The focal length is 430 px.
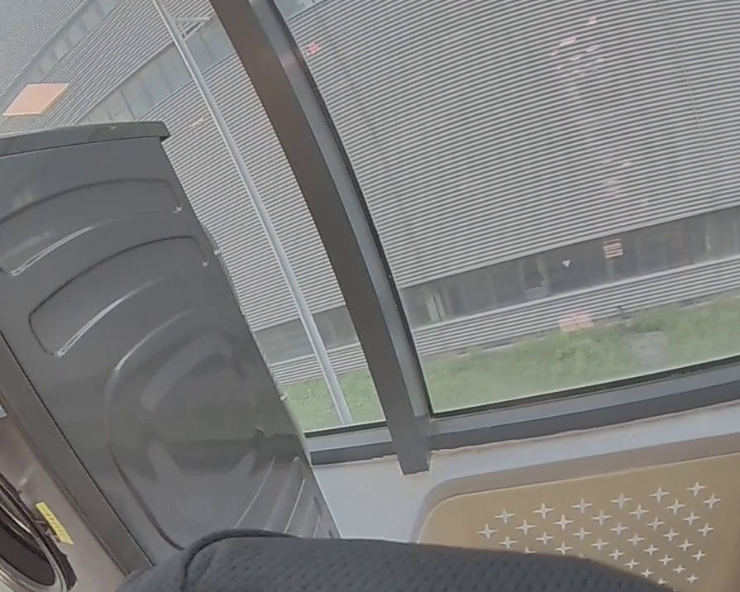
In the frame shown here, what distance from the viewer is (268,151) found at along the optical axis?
93.0 centimetres

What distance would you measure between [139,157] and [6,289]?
0.923 ft

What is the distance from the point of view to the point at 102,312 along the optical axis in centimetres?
36.8

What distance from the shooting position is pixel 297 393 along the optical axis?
114.6cm

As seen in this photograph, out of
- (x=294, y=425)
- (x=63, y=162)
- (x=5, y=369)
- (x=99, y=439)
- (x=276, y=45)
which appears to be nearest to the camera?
(x=5, y=369)

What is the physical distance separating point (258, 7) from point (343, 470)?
3.447 feet

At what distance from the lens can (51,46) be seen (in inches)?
35.11

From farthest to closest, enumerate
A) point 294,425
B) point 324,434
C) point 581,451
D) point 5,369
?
point 324,434 → point 581,451 → point 294,425 → point 5,369

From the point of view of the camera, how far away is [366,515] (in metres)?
0.88

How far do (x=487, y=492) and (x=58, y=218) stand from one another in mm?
507

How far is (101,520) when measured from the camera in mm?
288

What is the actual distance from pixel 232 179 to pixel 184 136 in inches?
6.23

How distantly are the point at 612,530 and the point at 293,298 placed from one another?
819 mm

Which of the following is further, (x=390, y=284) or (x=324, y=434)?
(x=324, y=434)

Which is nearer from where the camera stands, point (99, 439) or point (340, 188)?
point (99, 439)

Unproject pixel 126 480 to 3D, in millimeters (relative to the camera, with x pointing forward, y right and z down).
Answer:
(331, -223, 171)

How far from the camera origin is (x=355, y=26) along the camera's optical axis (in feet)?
2.76

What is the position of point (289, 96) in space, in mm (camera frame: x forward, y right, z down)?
(757, -125, -362)

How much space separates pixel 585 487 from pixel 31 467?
0.52m

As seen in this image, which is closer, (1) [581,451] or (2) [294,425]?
(2) [294,425]

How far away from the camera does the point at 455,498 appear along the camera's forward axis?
0.41 meters

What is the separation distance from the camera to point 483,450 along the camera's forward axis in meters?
0.99

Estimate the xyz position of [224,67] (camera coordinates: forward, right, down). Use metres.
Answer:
(0.872, -0.281, -0.511)
